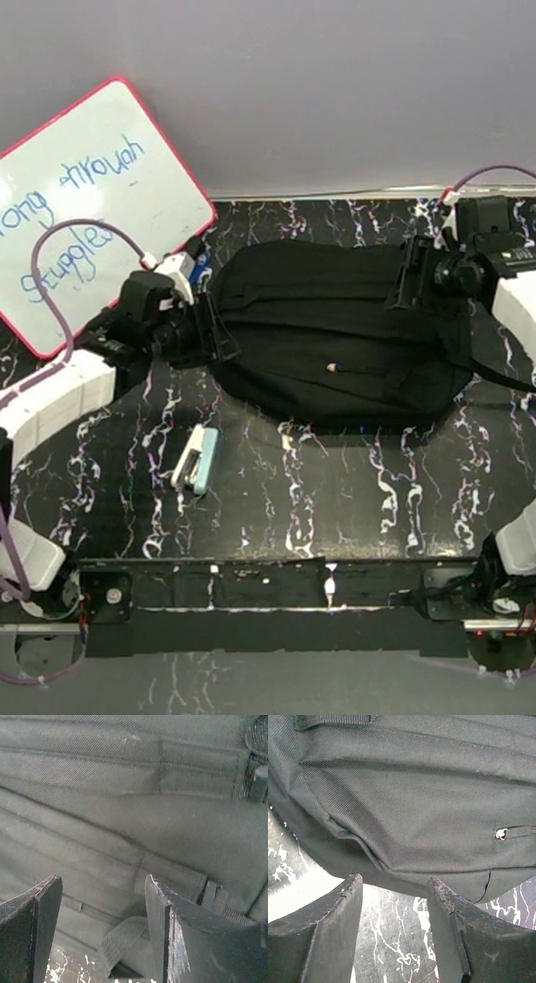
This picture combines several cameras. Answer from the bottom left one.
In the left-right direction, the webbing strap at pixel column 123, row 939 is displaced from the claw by 1.6 cm right.
